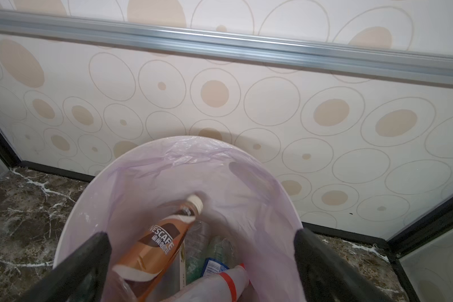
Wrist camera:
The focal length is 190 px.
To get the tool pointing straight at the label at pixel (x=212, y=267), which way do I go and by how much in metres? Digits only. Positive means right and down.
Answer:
0.021, 0.260
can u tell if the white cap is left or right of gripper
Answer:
left
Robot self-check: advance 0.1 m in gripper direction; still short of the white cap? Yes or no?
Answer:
yes
